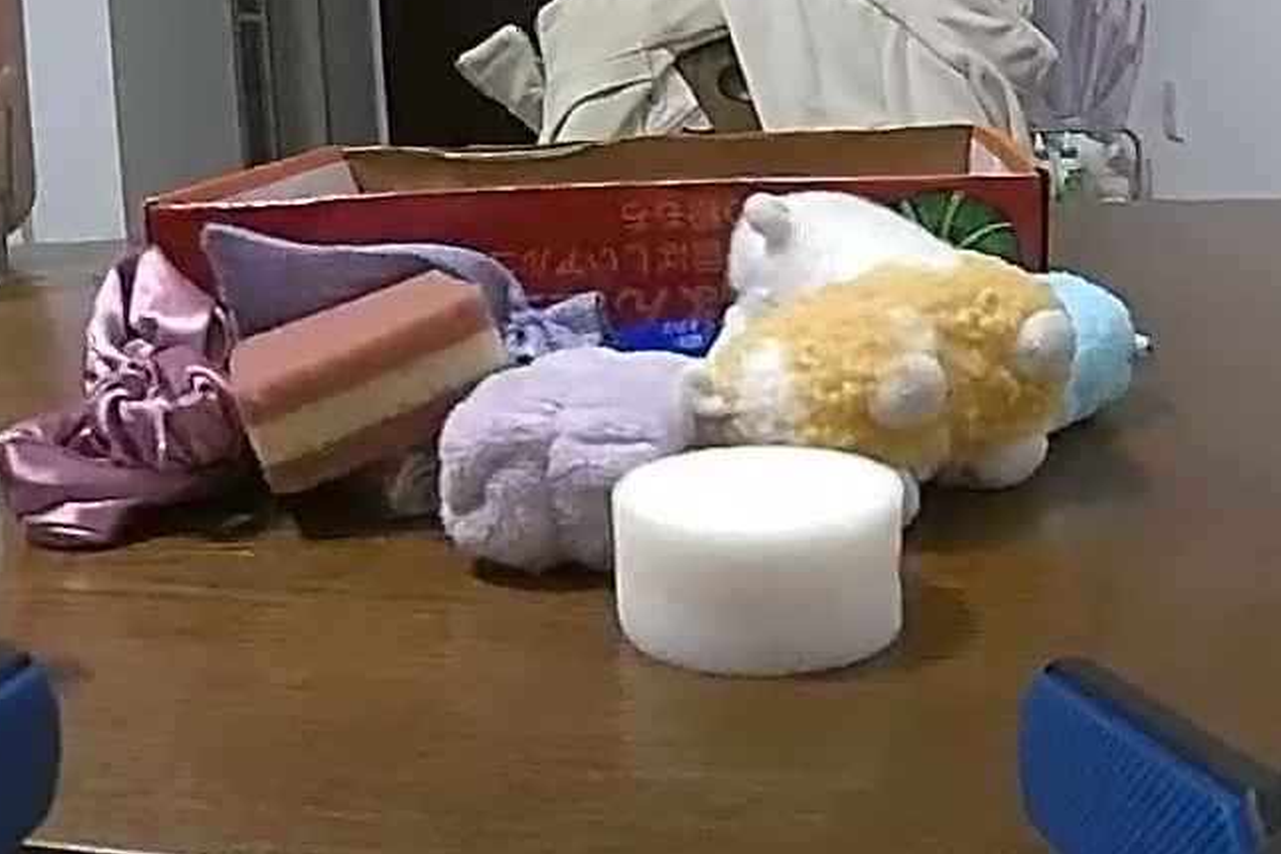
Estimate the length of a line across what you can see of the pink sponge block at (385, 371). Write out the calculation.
True span ≈ 6.9 cm
Endpoints: (244, 425), (495, 331)
Span in the image = √((495 - 244)² + (425 - 331)²) = 268 px
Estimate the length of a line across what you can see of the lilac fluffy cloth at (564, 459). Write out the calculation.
True span ≈ 4.7 cm
Endpoints: (441, 459), (650, 459)
Span in the image = 650 - 441 = 209 px
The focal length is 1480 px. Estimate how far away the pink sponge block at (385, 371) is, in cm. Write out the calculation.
Depth = focal length × true span / span in the image = 1480 × 6.9 / 268 = 38.1 cm
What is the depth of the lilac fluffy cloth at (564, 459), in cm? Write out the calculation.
Depth = focal length × true span / span in the image = 1480 × 4.7 / 209 = 33.3 cm
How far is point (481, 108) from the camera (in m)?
5.115
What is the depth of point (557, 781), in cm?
24.4
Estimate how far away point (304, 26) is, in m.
4.504
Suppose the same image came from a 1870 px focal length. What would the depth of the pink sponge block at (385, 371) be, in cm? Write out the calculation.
Depth = focal length × true span / span in the image = 1870 × 6.9 / 268 = 48.1 cm
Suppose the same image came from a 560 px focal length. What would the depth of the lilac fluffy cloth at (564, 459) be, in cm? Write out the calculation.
Depth = focal length × true span / span in the image = 560 × 4.7 / 209 = 12.6 cm
